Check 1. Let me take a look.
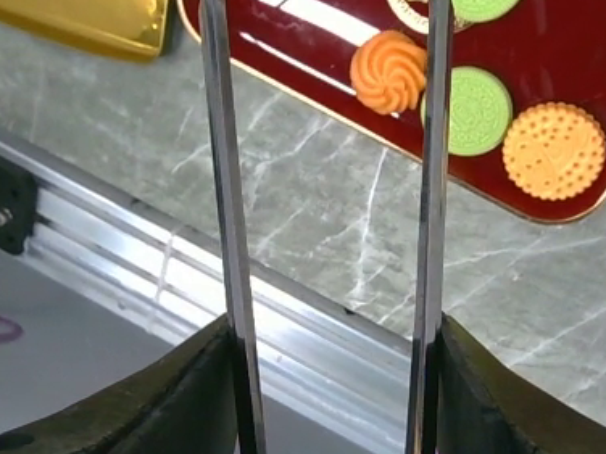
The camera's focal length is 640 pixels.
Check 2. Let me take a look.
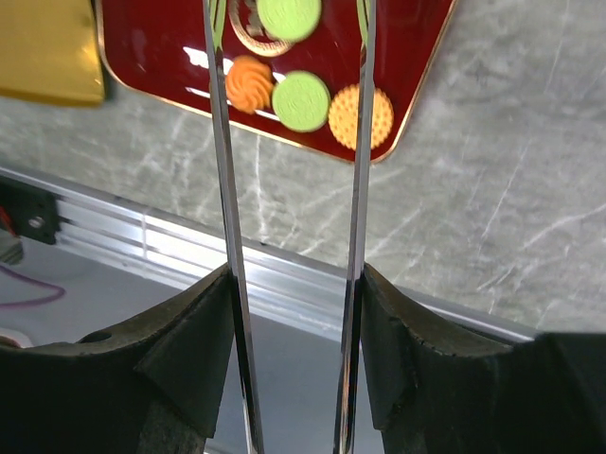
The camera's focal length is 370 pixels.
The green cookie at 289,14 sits 0.252 metres from the camera.
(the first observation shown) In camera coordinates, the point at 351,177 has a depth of 0.361 metres.
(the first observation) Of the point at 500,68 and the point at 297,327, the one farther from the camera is the point at 297,327.
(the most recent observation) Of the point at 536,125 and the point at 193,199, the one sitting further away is the point at 193,199.
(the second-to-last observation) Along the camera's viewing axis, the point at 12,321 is 0.529 metres out.
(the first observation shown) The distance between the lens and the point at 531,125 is 0.296 metres.
